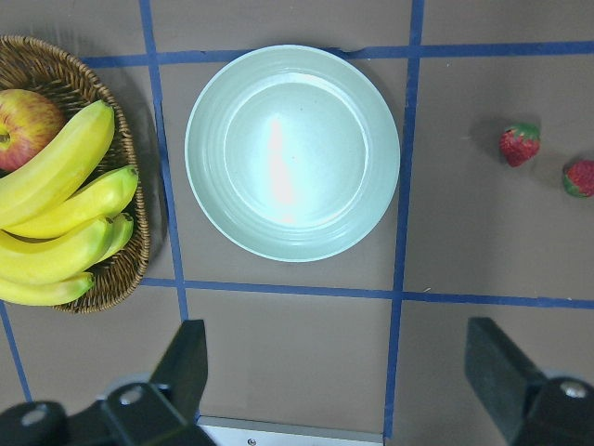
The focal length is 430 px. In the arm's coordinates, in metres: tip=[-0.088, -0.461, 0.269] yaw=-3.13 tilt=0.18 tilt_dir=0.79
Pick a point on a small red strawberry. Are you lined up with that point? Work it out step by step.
Small red strawberry: pixel (521, 138)
Going straight down, the gripper lands at: (358, 171)
Offset right in the picture ≈ 0.133 m
Offset up in the picture ≈ 0.033 m
Picture right, in the arm's axes = (cos(yaw), sin(yaw)) = (cos(-3.13), sin(-3.13)) = (-1.000, -0.012)
Picture up, in the arm's axes = (-sin(yaw), cos(yaw)) = (0.012, -1.000)
Move = offset right × picture right + offset up × picture up = 0.133 × (-1.000, -0.012) + 0.033 × (0.012, -1.000) = (-0.133, -0.035) m
Goal = tip + move = (-0.088, -0.461) + (-0.133, -0.035) = (-0.221, -0.496) m
Length of the move = √((-0.133)² + (-0.035)²) = 0.138 m
Lined up (within 0.02 m)? 0.138 ≥ 0.02, so no
